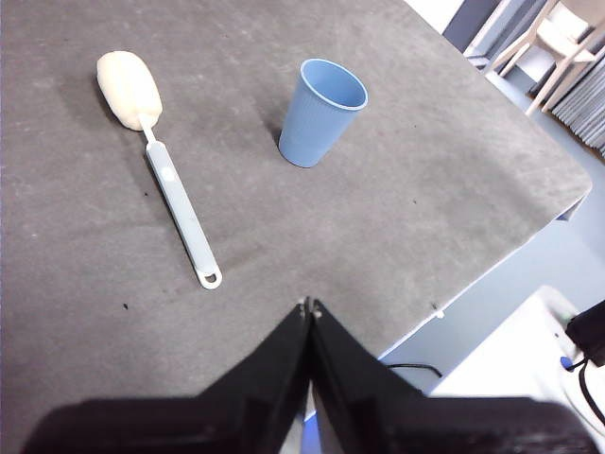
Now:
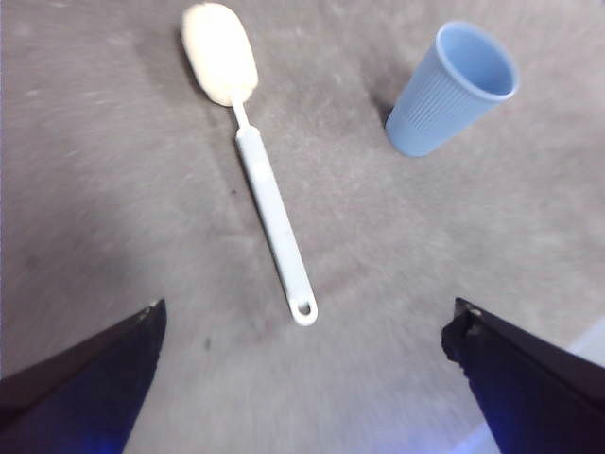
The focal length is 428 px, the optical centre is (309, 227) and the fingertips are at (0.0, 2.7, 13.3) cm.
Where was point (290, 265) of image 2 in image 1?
[197, 246]
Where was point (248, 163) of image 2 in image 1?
[156, 169]
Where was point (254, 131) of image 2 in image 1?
[160, 145]
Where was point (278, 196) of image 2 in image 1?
[184, 194]
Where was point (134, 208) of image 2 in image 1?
[57, 207]
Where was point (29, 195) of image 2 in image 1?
out of view
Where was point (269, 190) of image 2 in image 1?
[176, 189]
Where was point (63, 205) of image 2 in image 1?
out of view
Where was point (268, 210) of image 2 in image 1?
[176, 204]
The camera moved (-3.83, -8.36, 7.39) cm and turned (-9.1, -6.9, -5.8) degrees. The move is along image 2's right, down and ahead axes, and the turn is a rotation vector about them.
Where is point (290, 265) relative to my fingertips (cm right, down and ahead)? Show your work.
Same point in image 1: (197, 246)
Lens distortion: small
Without the rotation = (197, 246) rotated by (9.1, 6.9, 5.8) degrees = (252, 169)
Parallax in y = 169 - 265 = -96 px
Pixels from centre = 169 - 227 = -58 px
Depth = (focal length · move down - pixels from centre · move ahead) / parallax = (428 · (-8.36) - (-58) · 7.39) / (-96) = (-3578.08 - (-428.62)) / (-96) = -3149.46 / (-96) = 32.8 cm
Right of the camera = (x - centre x) · depth / focal length = (290 - 309) · 32.8 / 428 = -1.5 cm
Down from the camera = (y - centre y) · depth / focal length = (265 - 227) · 32.8 / 428 = 2.9 cm
Offset = (right, down, depth) - fingertips = (-1.5, 2.9, 32.8) - (0.0, 2.7, 13.3) = (-1.5, 0.2, 19.5) cm
Is that point where the fingertips would close? no
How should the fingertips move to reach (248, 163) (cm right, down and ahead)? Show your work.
Same point in image 1: (156, 169)
Lens distortion: small
Without the rotation = (156, 169) rotated by (9.1, 6.9, 5.8) degrees = (218, 88)
Parallax in y = 88 - 163 = -75 px
Pixels from centre = 88 - 227 = -139 px
Depth = (focal length · move down - pixels from centre · move ahead) / parallax = (428 · (-8.36) - (-139) · 7.39) / (-75) = (-3578.08 - (-1027.21)) / (-75) = -2550.87 / (-75) = 34.0 cm
Right of the camera = (x - centre x) · depth / focal length = (248 - 309) · 34.0 / 428 = -4.8 cm
Down from the camera = (y - centre y) · depth / focal length = (163 - 227) · 34.0 / 428 = -5.1 cm
Offset = (right, down, depth) - fingertips = (-4.8, -5.1, 34.0) - (0.0, 2.7, 13.3) = (-4.8, -7.8, 20.7) cm
Is that point where the fingertips would close? no
